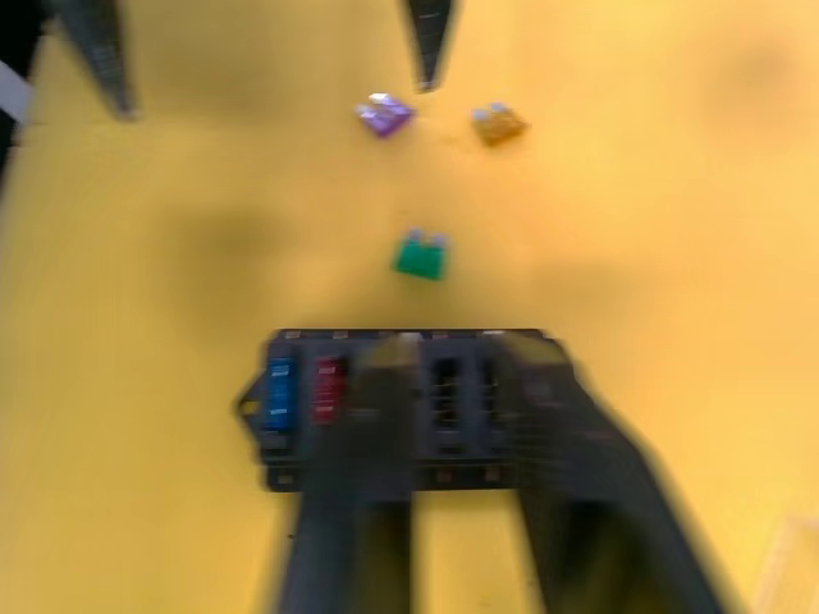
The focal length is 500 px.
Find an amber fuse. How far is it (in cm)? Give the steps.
Pixel: (494, 128)
Opposite edges: (476, 132), (515, 113)
Size in pixels = sqrt((515 - 476)**2 + (132 - 113)**2) = 43 px
Physical size ~ 1.8 cm
Depth = focal length * physical size / size in pixels = 500 * 1.8 / 43 = 20.9 cm
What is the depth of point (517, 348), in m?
0.088
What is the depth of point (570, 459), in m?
0.065
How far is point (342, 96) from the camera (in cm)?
20.8
